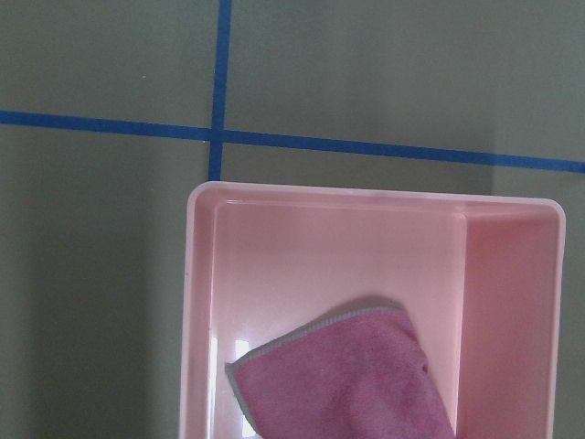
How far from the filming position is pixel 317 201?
1.126ft

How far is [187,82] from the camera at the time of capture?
1.127 feet

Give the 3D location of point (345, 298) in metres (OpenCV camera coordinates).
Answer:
(0.045, 0.069, 0.365)

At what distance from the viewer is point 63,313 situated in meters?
0.34

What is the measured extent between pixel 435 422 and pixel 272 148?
0.866 ft

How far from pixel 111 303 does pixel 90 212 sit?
74mm

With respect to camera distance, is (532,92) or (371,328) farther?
(532,92)

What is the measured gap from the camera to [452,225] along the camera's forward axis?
1.235 feet

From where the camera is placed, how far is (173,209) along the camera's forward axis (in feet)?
1.13

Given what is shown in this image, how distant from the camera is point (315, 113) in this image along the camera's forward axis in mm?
359

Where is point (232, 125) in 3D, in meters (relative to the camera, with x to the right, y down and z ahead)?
(-0.050, -0.076, 0.350)

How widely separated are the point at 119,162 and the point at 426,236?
0.27 m

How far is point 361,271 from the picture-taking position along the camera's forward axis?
366 millimetres

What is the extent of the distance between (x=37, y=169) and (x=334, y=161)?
0.778ft

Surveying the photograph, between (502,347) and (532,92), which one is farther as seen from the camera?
(532,92)

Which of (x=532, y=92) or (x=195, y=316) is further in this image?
(x=532, y=92)

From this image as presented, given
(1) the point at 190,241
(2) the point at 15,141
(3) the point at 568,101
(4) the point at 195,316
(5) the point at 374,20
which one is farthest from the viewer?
(3) the point at 568,101

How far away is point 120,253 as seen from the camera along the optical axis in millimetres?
341

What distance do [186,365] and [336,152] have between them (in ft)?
0.68

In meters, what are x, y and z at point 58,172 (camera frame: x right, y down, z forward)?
(-0.185, -0.036, 0.333)

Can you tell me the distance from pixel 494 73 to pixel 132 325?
0.38 meters

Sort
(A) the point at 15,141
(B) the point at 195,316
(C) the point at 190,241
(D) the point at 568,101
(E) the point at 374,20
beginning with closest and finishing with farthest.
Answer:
(C) the point at 190,241 < (B) the point at 195,316 < (A) the point at 15,141 < (E) the point at 374,20 < (D) the point at 568,101

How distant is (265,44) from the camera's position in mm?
351
